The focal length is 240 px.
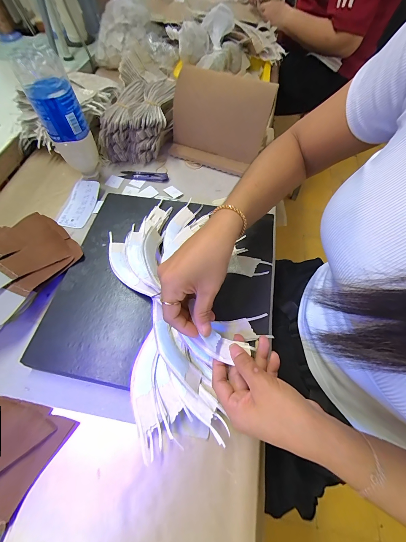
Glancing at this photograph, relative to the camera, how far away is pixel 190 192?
0.463m

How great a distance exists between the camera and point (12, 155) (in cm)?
48.0

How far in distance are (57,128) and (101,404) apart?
407 mm

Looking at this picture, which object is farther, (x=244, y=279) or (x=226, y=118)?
(x=226, y=118)

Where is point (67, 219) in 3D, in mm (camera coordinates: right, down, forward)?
(-246, -94, 424)

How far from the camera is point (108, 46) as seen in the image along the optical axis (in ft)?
2.174

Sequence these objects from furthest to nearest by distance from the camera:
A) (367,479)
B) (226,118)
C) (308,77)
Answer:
(308,77) → (226,118) → (367,479)

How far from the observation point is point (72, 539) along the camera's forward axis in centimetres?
23.9

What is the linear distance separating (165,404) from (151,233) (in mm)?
233

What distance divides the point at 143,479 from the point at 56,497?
9.2 centimetres

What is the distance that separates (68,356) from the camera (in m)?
0.300

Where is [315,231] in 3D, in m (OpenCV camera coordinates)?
(0.644, -0.226, 1.355)

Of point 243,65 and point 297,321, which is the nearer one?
point 297,321

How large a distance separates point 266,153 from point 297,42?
87.6cm

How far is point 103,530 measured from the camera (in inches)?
9.53

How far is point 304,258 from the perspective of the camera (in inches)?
54.59

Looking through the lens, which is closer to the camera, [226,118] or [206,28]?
[226,118]

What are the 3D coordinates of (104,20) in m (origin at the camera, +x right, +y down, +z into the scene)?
(-0.267, -0.681, 0.629)

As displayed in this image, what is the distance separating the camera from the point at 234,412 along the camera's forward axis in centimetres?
23.2

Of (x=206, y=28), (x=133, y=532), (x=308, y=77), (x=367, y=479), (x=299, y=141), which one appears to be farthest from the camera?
(x=308, y=77)

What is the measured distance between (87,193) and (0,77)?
0.597 meters

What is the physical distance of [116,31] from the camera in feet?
2.133

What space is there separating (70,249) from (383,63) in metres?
0.438
